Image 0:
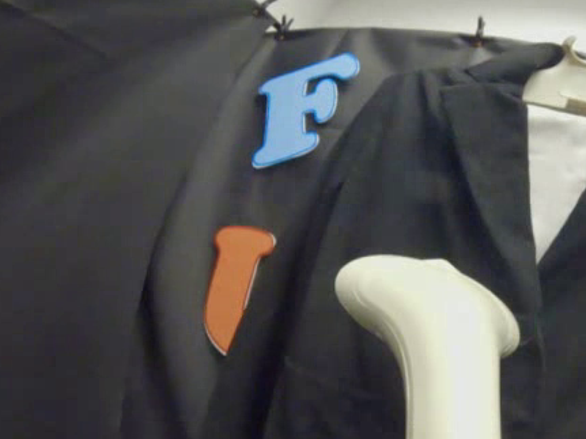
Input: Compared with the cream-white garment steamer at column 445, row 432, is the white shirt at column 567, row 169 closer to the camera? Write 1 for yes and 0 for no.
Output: 0
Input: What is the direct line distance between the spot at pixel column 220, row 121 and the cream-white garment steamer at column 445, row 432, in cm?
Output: 104.1
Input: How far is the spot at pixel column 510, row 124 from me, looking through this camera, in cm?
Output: 32.3
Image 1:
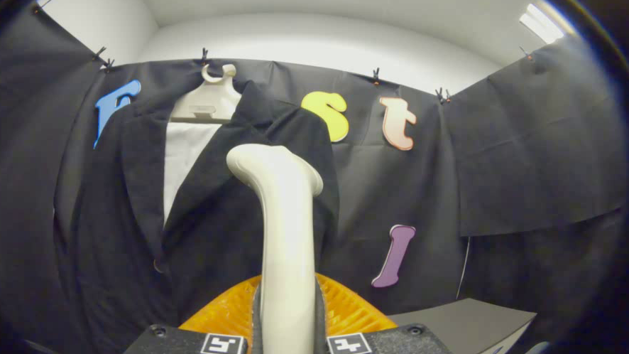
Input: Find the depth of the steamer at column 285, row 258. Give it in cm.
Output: 11.0
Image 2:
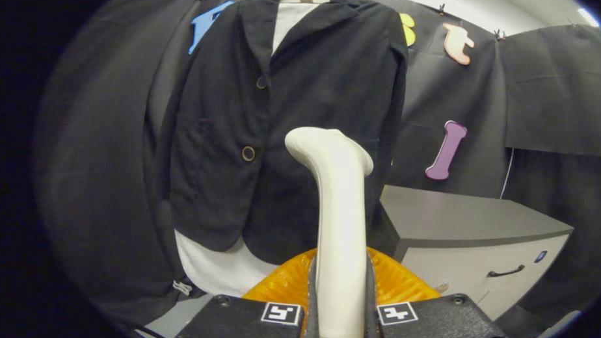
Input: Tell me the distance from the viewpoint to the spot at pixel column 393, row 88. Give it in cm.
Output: 31.7
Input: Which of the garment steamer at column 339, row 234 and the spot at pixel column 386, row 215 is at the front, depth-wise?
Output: garment steamer at column 339, row 234
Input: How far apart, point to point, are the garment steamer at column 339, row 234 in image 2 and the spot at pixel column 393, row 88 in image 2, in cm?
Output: 32.0
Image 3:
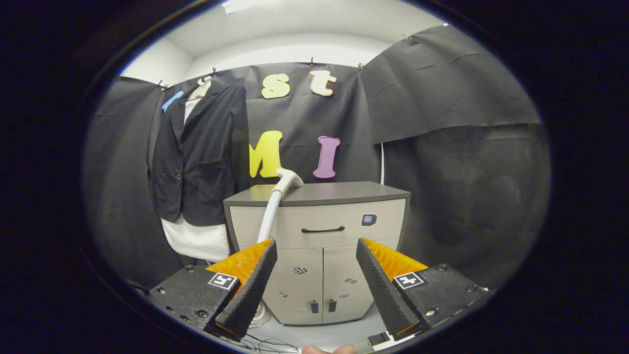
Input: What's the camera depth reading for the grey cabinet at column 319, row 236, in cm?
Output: 40.2
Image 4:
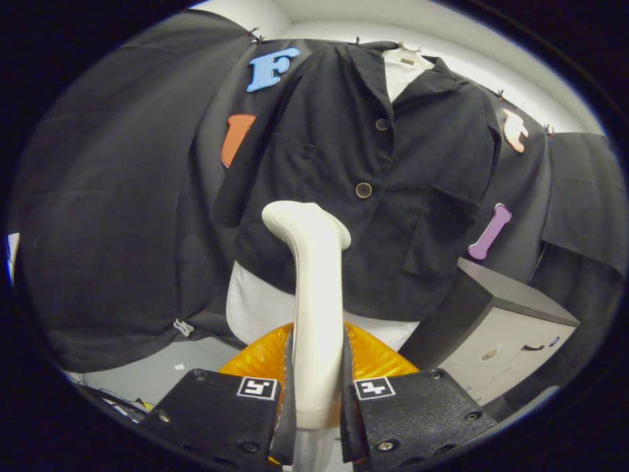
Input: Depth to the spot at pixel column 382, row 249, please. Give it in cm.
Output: 30.0
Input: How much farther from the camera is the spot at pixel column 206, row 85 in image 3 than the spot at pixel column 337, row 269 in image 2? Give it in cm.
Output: 32.7
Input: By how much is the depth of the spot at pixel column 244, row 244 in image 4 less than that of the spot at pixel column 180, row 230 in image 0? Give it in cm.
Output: 63.2
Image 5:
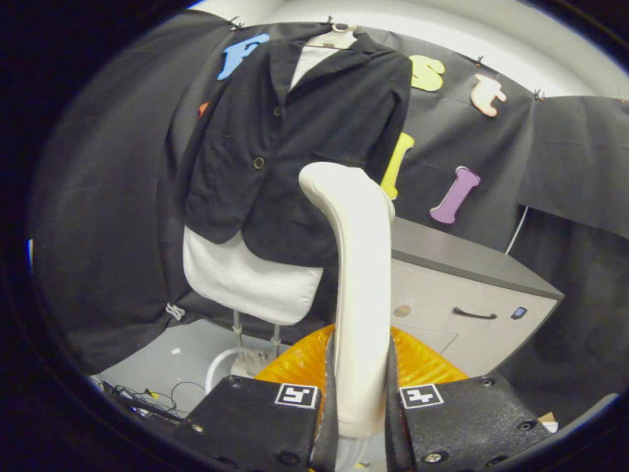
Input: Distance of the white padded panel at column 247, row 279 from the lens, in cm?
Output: 47.2
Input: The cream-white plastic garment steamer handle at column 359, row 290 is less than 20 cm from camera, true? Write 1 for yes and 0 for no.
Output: 1
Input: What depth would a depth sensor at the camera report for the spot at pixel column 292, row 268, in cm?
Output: 45.9
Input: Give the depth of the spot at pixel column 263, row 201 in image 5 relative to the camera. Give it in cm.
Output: 43.5
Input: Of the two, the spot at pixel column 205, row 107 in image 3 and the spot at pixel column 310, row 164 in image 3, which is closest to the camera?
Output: spot at pixel column 205, row 107 in image 3
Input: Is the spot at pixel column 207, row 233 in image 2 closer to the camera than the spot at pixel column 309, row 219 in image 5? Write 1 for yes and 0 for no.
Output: 1
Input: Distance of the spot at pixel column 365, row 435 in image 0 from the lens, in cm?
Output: 24.8
